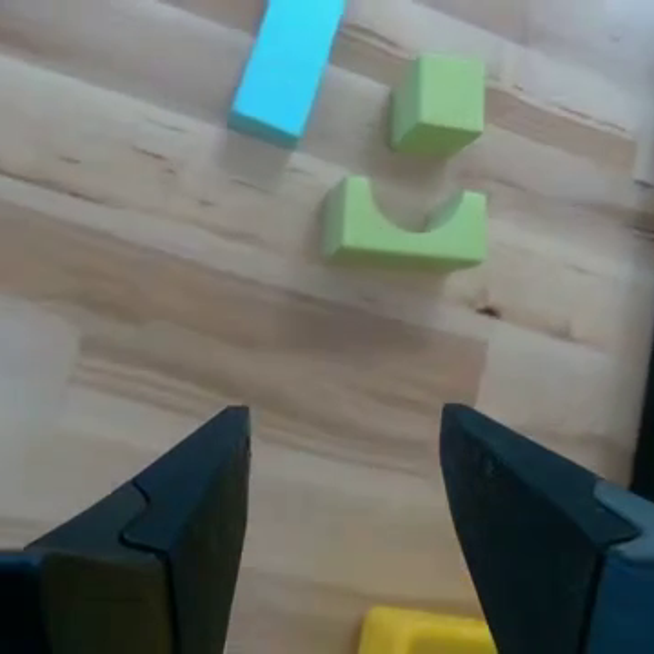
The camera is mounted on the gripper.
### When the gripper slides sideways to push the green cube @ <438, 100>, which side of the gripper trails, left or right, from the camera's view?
left

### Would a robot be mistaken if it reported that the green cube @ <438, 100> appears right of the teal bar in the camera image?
no

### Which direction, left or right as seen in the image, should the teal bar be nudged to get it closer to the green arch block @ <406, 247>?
right

